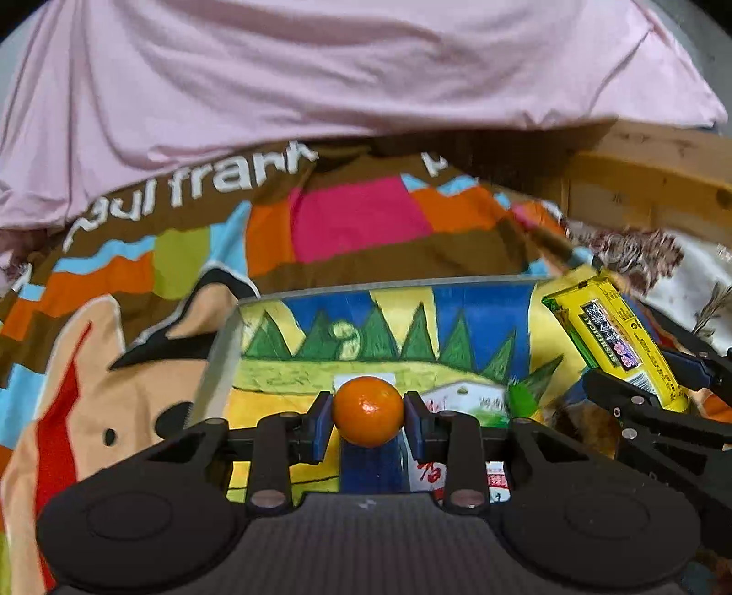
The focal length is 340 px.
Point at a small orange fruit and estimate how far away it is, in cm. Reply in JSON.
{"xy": [367, 411], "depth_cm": 12.6}
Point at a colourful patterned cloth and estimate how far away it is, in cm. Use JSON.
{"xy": [357, 220], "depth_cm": 34.7}
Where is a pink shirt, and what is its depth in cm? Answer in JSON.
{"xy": [348, 73], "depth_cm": 39.2}
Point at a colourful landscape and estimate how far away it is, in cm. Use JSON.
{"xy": [412, 339], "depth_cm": 28.1}
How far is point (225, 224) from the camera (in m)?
0.330
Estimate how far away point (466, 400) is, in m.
0.211
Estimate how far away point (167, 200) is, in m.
0.355
